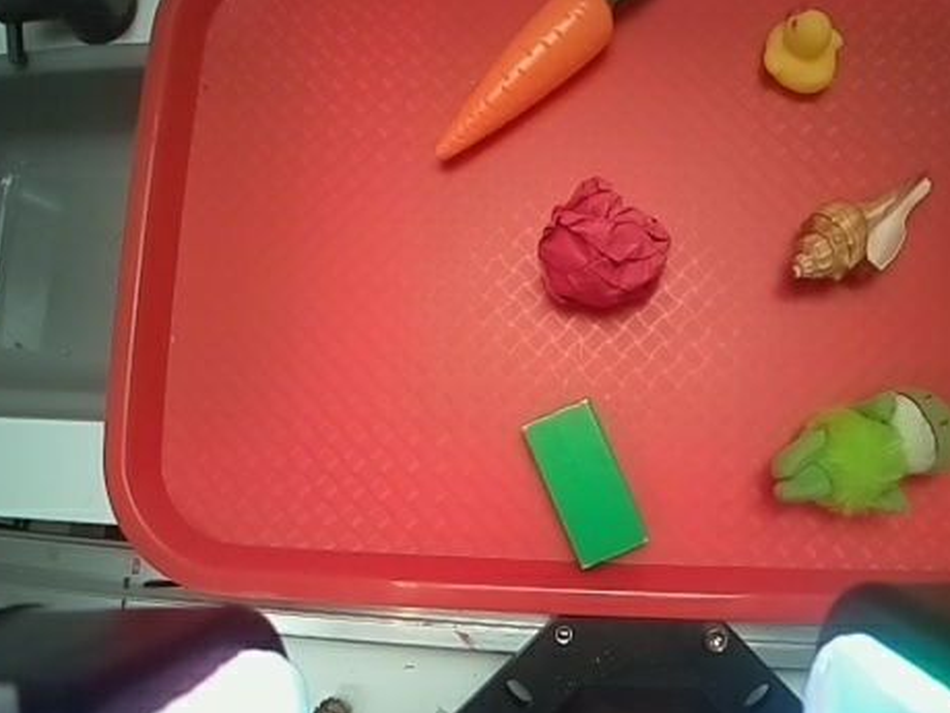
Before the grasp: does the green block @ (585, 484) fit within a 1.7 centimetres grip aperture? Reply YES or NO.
NO
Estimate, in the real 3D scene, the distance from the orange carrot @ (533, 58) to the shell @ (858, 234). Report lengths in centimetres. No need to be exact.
16 centimetres
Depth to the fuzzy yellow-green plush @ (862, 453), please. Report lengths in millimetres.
261 millimetres
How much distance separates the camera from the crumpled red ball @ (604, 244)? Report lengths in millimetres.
283 millimetres
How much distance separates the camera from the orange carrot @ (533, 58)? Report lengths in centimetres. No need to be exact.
30 centimetres
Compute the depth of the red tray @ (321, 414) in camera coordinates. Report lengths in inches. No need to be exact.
12 inches
